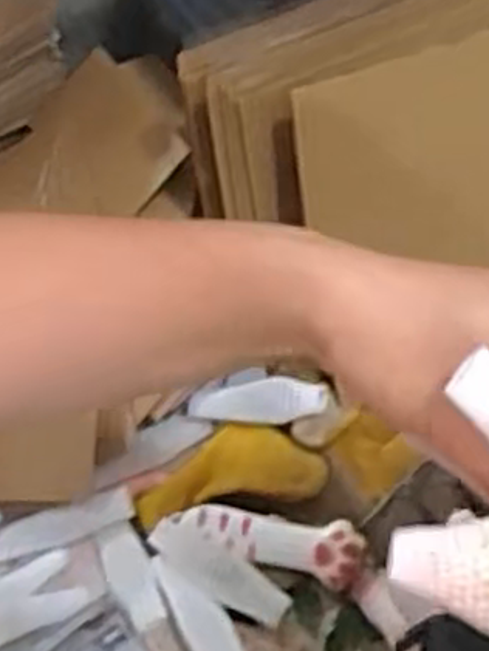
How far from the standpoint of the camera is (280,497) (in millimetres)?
631

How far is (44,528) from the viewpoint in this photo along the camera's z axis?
641mm

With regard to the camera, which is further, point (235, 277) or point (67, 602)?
point (67, 602)

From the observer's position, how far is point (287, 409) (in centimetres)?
64.6

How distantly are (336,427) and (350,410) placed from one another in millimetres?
23

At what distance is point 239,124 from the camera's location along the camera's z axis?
59.3 cm

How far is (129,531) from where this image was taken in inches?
25.21

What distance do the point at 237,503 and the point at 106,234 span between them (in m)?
0.283

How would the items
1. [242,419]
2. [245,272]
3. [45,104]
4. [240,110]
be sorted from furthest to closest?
1. [45,104]
2. [242,419]
3. [240,110]
4. [245,272]

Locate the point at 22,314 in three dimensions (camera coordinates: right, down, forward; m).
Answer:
(-0.085, -0.004, 0.399)

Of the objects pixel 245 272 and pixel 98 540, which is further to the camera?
pixel 98 540

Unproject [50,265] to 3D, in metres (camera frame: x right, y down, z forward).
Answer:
(-0.074, -0.023, 0.395)

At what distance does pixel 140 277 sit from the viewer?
0.385 m

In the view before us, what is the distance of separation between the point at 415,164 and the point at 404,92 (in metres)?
0.048

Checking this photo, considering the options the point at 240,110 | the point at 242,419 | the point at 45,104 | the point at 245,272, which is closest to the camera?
the point at 245,272

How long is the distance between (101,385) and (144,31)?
41.5cm

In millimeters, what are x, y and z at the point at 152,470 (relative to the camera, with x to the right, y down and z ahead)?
(-58, 89, 665)

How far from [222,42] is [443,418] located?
12.20 inches

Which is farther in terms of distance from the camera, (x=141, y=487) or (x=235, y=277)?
(x=141, y=487)

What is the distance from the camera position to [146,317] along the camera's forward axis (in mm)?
389

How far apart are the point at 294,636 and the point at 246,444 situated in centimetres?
11.1

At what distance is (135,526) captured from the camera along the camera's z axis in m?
0.641

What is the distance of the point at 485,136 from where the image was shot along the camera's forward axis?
639mm
